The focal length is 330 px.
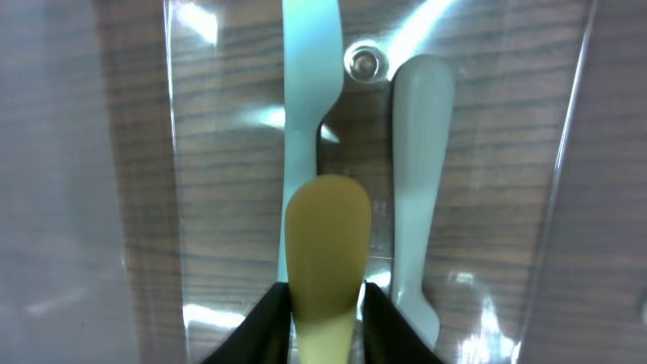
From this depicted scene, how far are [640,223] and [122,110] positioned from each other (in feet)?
0.729

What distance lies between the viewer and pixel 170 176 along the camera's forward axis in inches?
5.67

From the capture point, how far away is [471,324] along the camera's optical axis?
150mm

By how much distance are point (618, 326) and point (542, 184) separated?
7.8 centimetres

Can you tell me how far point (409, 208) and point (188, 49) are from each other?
10.8 centimetres

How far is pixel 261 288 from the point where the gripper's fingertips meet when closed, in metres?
0.067

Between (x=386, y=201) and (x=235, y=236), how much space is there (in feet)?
0.227

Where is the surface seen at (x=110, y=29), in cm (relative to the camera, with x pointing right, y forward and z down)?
(-8.5, 13.1, -6.1)

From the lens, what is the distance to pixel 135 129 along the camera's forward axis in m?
0.140

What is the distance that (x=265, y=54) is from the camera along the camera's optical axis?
0.423 feet

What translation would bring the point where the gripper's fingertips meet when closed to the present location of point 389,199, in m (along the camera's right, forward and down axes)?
(0.029, 0.041, -0.027)

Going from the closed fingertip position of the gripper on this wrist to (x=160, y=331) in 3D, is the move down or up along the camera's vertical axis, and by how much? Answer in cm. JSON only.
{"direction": "down", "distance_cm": 4.1}

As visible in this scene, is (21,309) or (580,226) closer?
(580,226)

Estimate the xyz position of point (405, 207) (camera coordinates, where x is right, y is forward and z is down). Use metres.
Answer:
(0.033, 0.129, 0.011)

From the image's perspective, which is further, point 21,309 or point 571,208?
point 21,309

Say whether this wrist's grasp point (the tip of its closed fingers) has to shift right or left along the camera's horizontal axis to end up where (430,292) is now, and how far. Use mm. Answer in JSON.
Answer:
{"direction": "right", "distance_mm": 50}

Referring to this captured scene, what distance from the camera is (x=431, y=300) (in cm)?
15.0

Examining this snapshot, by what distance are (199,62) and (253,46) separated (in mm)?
23

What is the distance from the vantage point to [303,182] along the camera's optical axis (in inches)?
5.30

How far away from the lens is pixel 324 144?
13.0 centimetres

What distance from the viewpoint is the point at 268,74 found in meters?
0.131

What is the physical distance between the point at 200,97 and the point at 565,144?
148 millimetres

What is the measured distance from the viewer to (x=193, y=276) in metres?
0.155

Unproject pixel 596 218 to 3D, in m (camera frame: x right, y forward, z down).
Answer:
(0.116, 0.136, 0.016)

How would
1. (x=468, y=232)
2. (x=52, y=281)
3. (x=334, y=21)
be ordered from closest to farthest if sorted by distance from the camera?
(x=334, y=21) < (x=468, y=232) < (x=52, y=281)

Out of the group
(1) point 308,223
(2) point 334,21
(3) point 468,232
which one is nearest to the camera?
(1) point 308,223

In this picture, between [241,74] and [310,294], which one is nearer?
[310,294]
